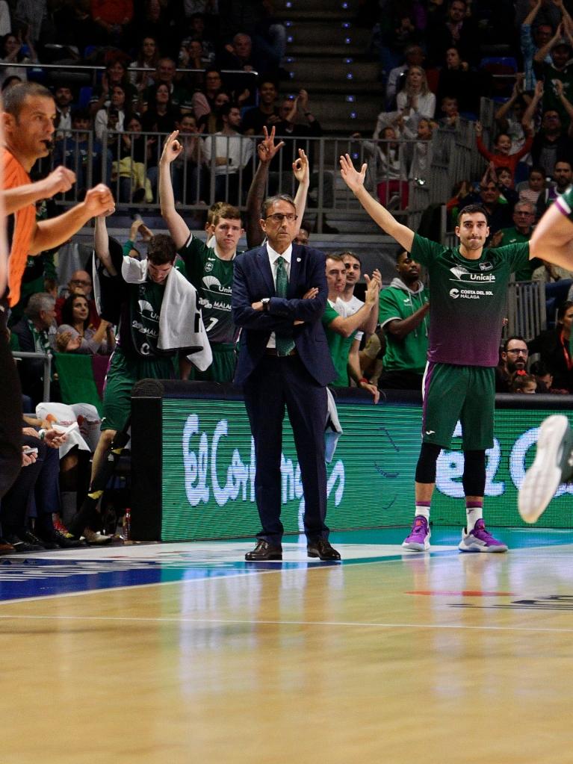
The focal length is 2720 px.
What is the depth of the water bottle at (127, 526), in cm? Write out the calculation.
Edge pixels: (126, 507), (126, 542)
Physical size ≈ 25.2 cm
Size in pixels = 542 - 507 = 35 px
Depth = focal length × physical size / size in pixels = 2720 × 25.2 / 35 = 1958.4 cm
